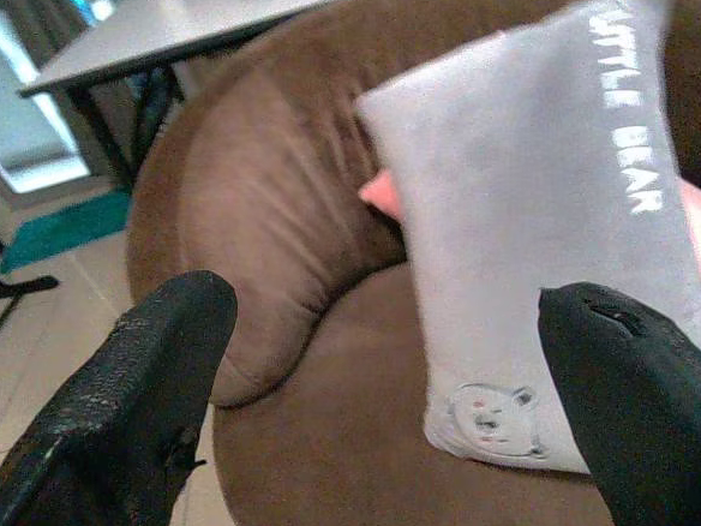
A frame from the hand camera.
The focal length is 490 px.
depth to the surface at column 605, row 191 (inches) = 14.7
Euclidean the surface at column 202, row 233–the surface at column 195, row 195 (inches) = 1.9
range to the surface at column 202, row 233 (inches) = 21.9
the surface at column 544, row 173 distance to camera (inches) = 15.3
